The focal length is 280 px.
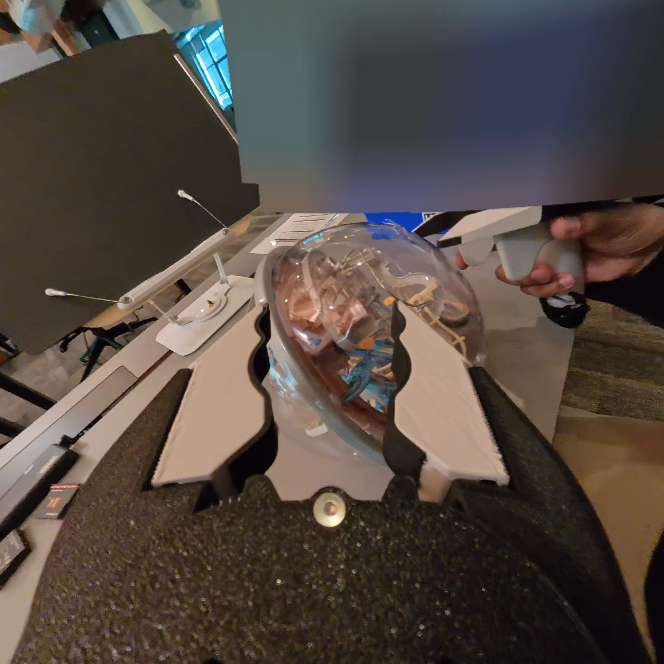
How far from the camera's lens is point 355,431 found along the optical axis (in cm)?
15.2

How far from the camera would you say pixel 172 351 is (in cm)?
54.9

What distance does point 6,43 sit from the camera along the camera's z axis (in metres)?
4.510

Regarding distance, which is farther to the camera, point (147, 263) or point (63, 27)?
point (63, 27)

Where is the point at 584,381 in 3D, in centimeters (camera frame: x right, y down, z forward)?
(83.9, 16.6, 92.4)

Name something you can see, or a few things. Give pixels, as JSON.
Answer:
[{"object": "clear plastic sphere", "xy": [374, 323]}]

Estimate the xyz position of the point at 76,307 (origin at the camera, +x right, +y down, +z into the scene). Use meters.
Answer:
(-0.369, -0.036, 0.403)

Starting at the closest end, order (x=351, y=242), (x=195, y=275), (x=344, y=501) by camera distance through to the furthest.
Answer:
(x=344, y=501)
(x=351, y=242)
(x=195, y=275)

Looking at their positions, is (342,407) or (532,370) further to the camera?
(532,370)

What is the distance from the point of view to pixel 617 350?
0.953 meters

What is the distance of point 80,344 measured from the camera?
2519mm

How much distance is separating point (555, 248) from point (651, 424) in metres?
0.234

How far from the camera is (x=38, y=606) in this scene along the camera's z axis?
4.3 centimetres

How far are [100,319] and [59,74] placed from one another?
340 mm

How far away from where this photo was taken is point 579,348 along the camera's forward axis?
39.50 inches

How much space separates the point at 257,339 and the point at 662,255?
31.7 centimetres

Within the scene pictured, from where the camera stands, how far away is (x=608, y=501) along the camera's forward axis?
9.78 inches

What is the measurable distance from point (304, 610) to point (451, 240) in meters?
0.208
